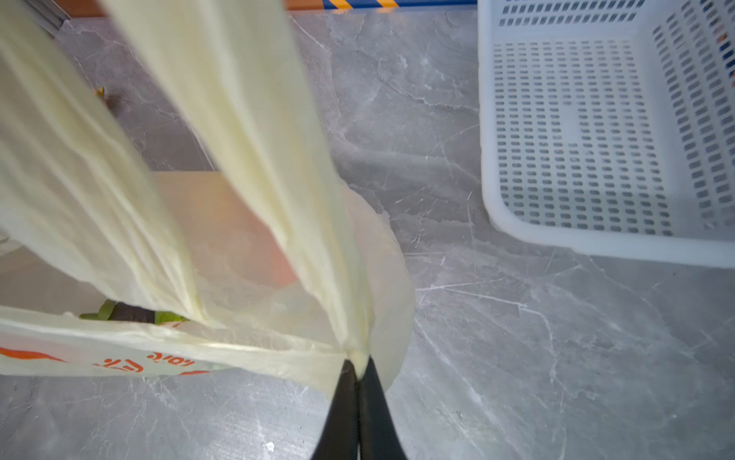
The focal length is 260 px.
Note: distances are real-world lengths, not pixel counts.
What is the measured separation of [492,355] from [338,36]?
47.3 centimetres

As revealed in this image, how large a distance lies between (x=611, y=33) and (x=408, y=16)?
278 millimetres

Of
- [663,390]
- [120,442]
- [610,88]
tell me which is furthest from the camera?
[610,88]

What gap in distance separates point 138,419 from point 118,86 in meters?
0.504

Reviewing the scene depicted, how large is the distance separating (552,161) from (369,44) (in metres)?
0.308

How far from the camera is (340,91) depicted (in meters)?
0.390

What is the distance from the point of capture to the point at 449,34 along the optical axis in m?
0.393

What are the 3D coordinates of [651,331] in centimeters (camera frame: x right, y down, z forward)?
(28.6, 10.0, 25.2)

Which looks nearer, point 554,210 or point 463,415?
point 463,415

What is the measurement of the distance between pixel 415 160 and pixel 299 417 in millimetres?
309

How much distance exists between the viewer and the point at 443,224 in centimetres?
31.0

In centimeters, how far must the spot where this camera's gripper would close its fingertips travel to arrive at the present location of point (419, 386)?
21.2

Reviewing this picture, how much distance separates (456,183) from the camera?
12.70 inches

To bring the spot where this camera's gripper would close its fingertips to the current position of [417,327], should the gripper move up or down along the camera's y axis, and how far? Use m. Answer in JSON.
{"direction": "down", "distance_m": 0.057}

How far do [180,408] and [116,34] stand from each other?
0.650 meters

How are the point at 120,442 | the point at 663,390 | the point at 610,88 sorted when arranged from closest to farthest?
the point at 663,390 → the point at 120,442 → the point at 610,88

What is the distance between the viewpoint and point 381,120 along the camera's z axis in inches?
14.37

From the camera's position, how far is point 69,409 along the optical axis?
0.309 m

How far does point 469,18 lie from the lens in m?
0.396

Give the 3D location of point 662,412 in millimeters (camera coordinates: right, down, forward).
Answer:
(274, 161, 234)

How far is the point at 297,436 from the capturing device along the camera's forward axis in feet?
0.878

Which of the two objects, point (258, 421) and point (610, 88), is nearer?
point (258, 421)

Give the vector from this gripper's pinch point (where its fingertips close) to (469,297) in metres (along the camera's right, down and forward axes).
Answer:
(0.122, 0.027, 0.189)

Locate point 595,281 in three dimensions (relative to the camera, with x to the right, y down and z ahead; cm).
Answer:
(24.9, 5.8, 27.1)

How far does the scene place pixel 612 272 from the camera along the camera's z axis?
27.1 cm

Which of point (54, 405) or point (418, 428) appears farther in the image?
point (54, 405)

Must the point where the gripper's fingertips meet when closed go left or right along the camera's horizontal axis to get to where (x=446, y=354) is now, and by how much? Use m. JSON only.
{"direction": "right", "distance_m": 0.092}
